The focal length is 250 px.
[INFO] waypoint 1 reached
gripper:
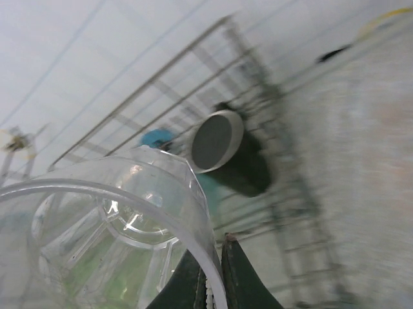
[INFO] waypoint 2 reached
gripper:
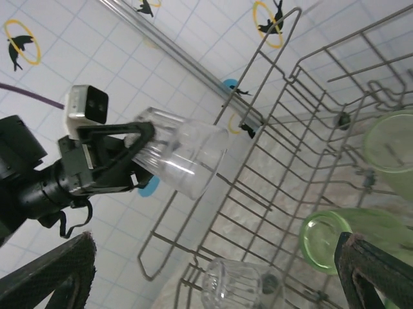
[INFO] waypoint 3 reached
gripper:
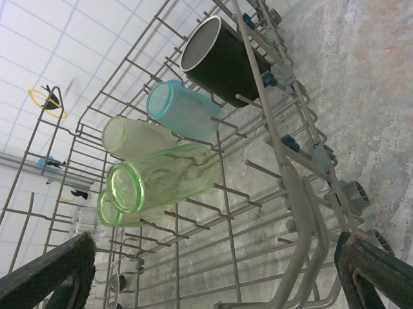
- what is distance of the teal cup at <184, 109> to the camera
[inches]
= 14.1
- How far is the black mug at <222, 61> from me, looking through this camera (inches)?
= 11.8
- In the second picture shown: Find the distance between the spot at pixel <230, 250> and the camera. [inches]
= 22.7
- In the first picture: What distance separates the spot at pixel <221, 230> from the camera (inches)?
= 16.0
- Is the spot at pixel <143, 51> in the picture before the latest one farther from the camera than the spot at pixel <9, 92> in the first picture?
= Yes
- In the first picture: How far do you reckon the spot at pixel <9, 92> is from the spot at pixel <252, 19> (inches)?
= 16.8
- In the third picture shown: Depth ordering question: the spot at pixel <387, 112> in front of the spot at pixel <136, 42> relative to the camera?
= Yes
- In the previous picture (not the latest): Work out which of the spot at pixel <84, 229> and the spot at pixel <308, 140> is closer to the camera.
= spot at pixel <308, 140>
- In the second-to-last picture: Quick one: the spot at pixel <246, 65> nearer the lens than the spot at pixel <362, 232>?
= No
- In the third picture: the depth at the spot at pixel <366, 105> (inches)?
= 10.9
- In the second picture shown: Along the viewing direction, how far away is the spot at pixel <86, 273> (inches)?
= 3.5
